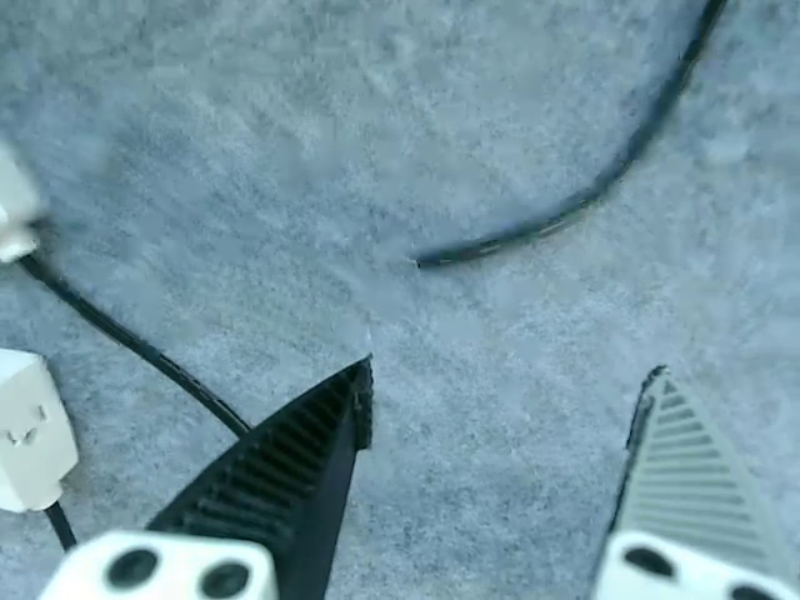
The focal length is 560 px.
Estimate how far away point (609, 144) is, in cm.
14.4
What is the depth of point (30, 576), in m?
0.229
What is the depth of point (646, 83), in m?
0.138
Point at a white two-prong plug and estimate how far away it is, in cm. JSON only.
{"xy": [38, 440], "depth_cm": 18.5}
